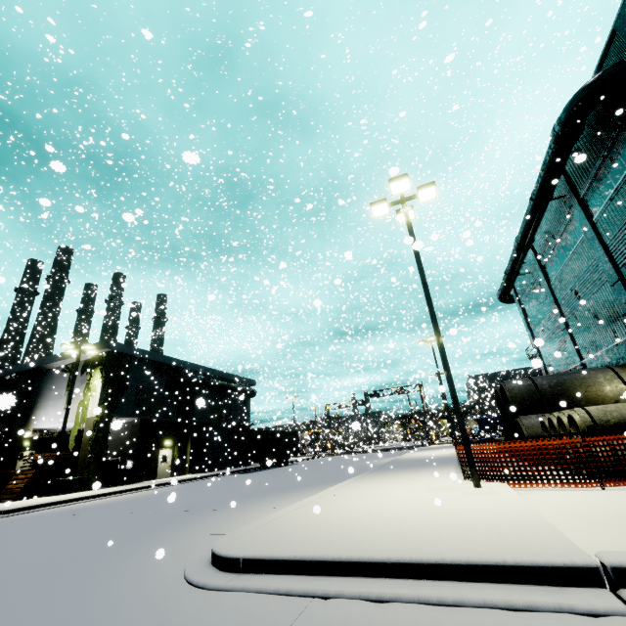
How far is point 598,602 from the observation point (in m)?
2.88

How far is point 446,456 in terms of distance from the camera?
68.9ft

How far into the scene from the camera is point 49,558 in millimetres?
6496

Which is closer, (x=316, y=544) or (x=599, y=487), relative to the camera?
(x=316, y=544)

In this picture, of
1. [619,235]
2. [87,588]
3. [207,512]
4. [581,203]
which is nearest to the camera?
[87,588]

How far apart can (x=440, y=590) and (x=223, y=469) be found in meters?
34.8

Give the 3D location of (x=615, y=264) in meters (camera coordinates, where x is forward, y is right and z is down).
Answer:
(15.29, 14.79, -2.37)

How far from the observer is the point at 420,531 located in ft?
15.9

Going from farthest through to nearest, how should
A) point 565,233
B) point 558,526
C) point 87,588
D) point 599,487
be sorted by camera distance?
1. point 565,233
2. point 599,487
3. point 558,526
4. point 87,588

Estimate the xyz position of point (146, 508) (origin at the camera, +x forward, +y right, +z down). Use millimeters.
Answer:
(12562, -6693, 7832)

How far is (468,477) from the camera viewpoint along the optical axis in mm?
9602

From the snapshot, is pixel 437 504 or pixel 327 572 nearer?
pixel 327 572

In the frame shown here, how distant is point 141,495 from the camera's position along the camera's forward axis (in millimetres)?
17891

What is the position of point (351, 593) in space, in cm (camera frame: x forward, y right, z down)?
(355, 44, 318)

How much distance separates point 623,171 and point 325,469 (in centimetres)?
2458

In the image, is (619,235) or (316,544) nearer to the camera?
(316,544)

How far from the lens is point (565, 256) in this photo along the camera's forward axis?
2027cm

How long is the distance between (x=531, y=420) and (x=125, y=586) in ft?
50.1

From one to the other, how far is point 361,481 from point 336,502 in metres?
4.27

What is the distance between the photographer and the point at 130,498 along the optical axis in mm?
16875

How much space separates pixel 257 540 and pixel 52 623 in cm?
268

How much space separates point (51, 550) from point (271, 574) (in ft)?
21.3

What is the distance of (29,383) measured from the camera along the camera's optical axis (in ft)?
92.8
